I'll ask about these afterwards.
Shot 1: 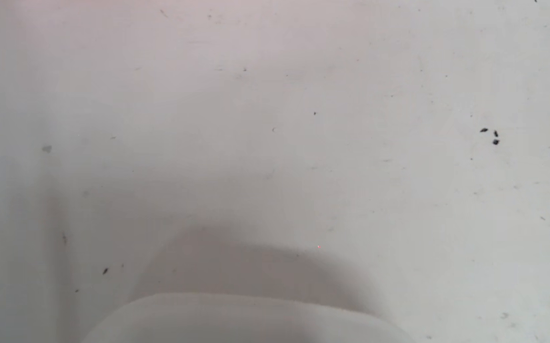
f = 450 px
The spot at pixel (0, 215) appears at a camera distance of 15.6 cm.
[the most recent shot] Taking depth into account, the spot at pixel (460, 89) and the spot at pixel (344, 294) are 9.3 cm apart.
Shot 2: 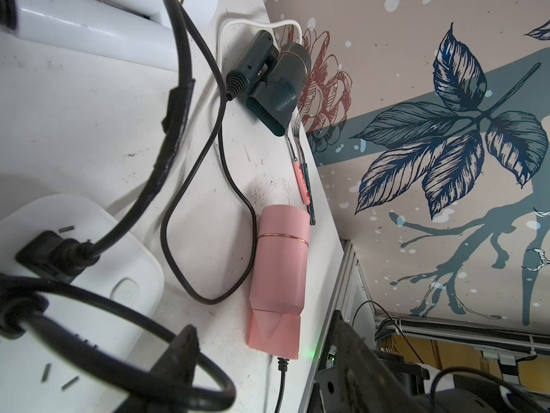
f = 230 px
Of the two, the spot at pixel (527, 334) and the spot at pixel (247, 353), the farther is the spot at pixel (527, 334).
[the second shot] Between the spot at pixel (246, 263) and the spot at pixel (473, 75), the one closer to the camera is the spot at pixel (246, 263).
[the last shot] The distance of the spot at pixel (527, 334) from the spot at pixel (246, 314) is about 71.3 cm.
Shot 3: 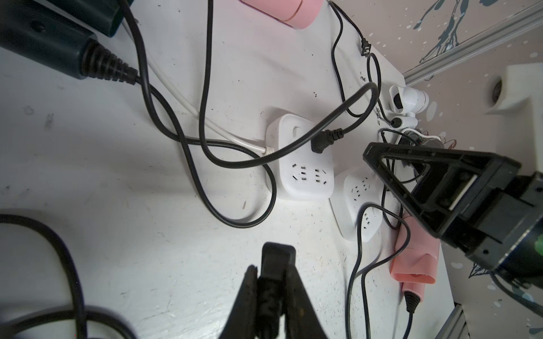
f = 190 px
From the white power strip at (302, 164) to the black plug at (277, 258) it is 14.1 cm.
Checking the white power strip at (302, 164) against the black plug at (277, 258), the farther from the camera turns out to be the white power strip.
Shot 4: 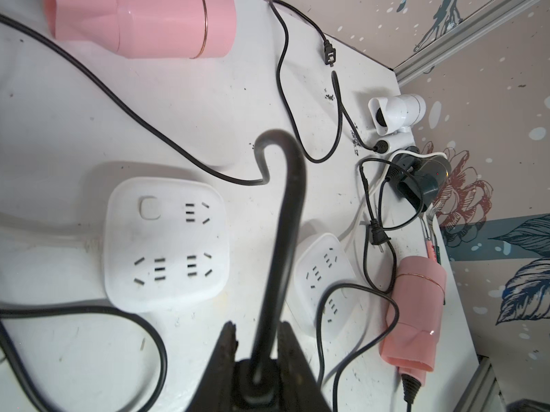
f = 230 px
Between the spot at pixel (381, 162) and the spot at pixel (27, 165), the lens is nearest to the spot at pixel (27, 165).
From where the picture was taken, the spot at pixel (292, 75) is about 37.6 cm away.
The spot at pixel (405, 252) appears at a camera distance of 47.5 cm.
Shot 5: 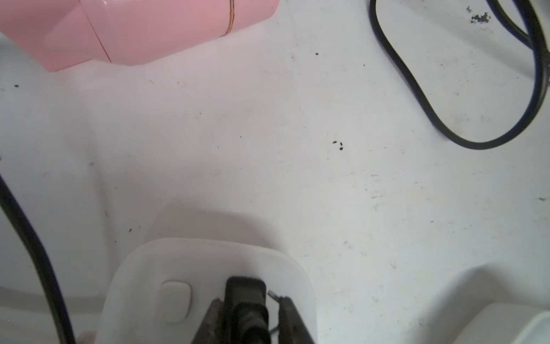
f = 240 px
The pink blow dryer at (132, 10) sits 12.3 cm from the camera.
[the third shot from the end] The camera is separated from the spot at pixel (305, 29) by 34.6 cm.
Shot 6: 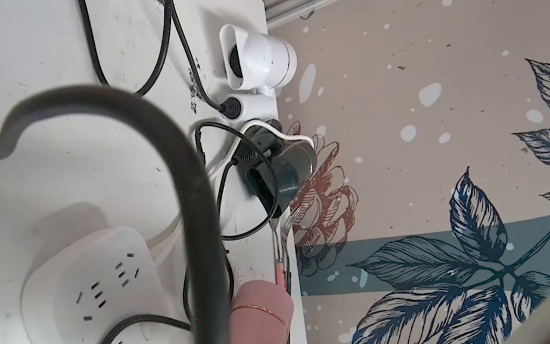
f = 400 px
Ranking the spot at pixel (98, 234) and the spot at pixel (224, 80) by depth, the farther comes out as the spot at pixel (224, 80).
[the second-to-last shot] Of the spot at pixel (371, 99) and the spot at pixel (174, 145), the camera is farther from the spot at pixel (371, 99).
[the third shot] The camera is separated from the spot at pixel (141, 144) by 15.6 cm.
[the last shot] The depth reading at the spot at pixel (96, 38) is 31.9 cm.
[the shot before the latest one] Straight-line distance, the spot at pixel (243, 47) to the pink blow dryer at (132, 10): 8.3 cm.
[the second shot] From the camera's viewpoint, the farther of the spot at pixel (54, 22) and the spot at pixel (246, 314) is the spot at pixel (246, 314).
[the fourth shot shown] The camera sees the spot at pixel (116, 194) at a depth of 16.2 cm.
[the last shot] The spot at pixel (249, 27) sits 66.7 cm from the camera.
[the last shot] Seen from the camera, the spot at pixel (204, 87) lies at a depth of 48.3 cm.
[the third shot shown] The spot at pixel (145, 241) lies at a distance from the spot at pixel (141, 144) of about 7.2 cm.
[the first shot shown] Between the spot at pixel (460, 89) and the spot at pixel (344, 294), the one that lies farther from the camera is the spot at pixel (460, 89).
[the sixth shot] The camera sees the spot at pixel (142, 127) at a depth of 7.5 cm.
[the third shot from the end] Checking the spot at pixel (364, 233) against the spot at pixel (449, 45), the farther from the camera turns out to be the spot at pixel (449, 45).
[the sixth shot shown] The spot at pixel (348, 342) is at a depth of 71.5 cm.
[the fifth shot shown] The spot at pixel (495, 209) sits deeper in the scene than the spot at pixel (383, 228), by 2.8 cm.
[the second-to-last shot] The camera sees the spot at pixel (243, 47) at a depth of 18.7 cm.
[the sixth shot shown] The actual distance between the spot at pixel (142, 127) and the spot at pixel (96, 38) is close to 28.7 cm.
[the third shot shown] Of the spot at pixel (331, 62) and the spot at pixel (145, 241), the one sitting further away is the spot at pixel (331, 62).
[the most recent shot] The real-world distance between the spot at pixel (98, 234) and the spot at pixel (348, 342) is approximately 57.5 cm.
